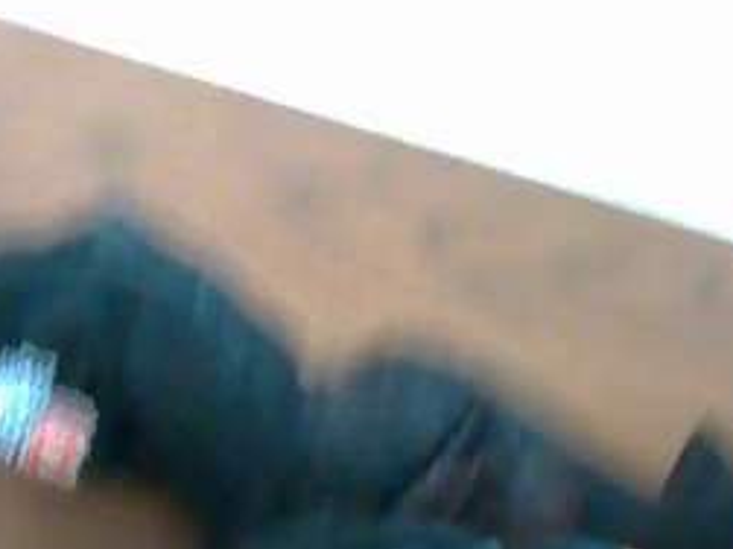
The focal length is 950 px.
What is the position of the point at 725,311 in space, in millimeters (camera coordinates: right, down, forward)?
(279, 27, 707)

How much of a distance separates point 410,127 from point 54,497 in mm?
363

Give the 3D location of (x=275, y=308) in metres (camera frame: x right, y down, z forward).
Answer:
(-0.048, 0.019, 0.537)

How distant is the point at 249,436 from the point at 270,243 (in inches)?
6.26

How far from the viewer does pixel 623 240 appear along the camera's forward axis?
2.304 ft

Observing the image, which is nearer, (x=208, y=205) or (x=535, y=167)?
(x=208, y=205)

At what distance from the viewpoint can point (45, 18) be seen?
1.969ft

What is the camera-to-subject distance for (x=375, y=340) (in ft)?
1.804

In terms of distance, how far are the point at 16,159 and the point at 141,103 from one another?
0.289ft

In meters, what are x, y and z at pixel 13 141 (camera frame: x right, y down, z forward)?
(-0.182, -0.068, 0.536)

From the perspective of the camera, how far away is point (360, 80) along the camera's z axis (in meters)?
0.662

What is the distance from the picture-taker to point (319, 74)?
65.7cm

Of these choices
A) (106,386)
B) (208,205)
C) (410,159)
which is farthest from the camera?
(410,159)

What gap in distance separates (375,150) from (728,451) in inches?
12.36

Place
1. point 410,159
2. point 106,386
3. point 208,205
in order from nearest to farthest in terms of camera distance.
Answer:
point 106,386 → point 208,205 → point 410,159

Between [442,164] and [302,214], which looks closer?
[302,214]

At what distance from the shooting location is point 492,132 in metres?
0.705

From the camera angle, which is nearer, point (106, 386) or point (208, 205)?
point (106, 386)

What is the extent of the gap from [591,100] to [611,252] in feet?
0.364

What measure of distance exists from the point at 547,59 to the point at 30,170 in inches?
13.24

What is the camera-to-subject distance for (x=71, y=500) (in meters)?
0.428

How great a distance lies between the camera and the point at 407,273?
593 mm

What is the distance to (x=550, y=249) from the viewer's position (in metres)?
0.663
